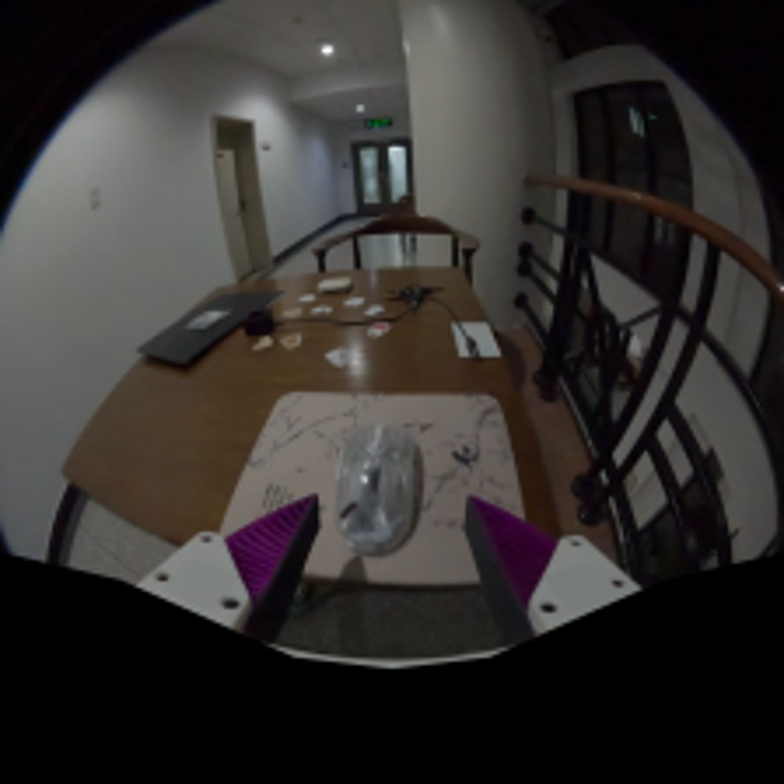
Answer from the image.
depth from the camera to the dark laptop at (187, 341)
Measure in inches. 19.8 in.
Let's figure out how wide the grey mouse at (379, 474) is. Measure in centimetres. 6.5 cm.
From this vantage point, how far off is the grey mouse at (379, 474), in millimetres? 239 mm.
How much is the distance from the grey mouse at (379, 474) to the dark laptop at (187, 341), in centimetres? 50.4 cm.
